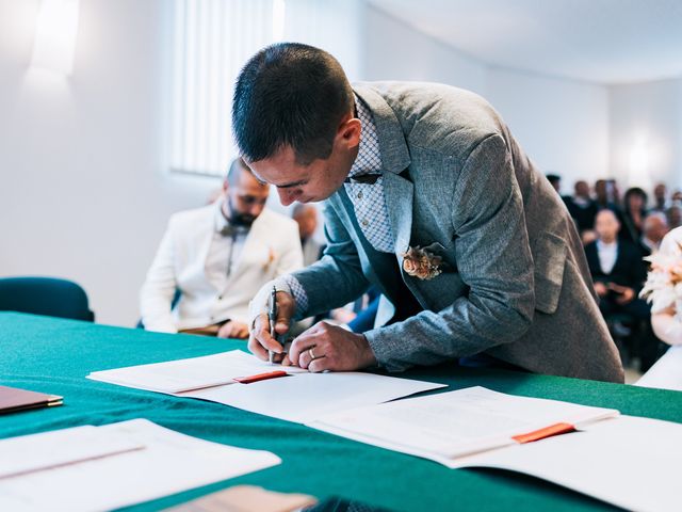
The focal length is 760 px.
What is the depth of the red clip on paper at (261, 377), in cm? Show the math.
Endpoints: (236, 382), (286, 372)
True size ~ 9.6 cm
Size in pixels = sqrt((286 - 236)**2 + (382 - 372)**2) = 51 px
Depth = focal length * true size / size in pixels = 760 * 9.6 / 51 = 143.1 cm
